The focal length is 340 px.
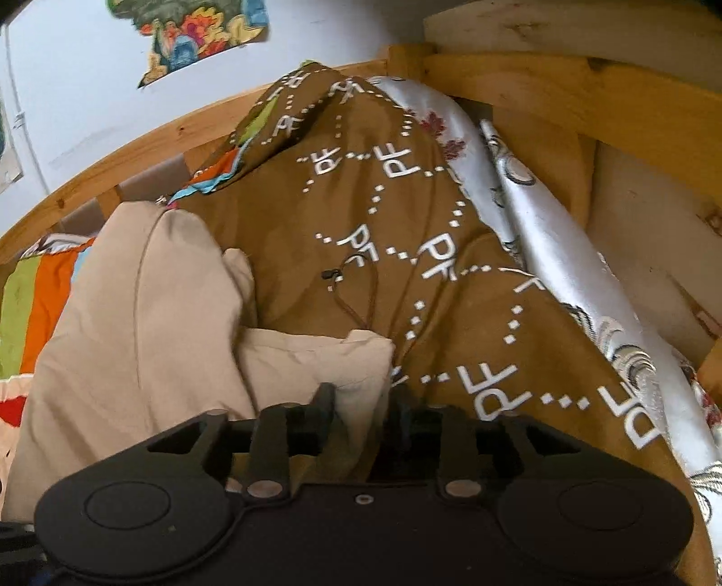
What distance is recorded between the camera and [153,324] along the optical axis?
16.3cm

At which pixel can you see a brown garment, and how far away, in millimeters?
(361, 216), 243 millimeters

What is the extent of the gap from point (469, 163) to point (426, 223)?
0.096 m

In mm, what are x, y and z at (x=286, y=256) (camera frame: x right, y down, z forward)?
(-66, -45, 263)

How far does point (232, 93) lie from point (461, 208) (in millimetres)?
458

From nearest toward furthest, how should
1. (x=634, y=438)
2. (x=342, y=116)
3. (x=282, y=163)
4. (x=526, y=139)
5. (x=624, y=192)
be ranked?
(x=634, y=438) < (x=624, y=192) < (x=526, y=139) < (x=342, y=116) < (x=282, y=163)

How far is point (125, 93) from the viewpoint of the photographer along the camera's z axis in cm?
37.2

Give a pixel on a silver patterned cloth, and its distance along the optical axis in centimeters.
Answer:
(541, 235), 19.6 centimeters

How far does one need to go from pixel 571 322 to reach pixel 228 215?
342 mm

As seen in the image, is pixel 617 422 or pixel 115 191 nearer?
pixel 617 422

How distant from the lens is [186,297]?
0.577ft

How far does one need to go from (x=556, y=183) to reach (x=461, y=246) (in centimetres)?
10.3

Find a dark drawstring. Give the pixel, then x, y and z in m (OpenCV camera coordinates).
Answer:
(356, 288), at (-0.008, -0.016, 0.225)

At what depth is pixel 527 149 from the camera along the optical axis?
9.22 inches

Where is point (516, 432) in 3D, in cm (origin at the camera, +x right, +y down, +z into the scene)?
(3.8, 3.1, 7.7)

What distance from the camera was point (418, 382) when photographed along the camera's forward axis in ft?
0.569

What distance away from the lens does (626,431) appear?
0.103 m

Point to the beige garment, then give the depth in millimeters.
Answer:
(149, 288), 172 millimeters

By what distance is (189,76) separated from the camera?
15.46 inches

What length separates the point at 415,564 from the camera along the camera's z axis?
0.040 meters

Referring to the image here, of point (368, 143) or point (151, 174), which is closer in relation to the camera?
point (368, 143)
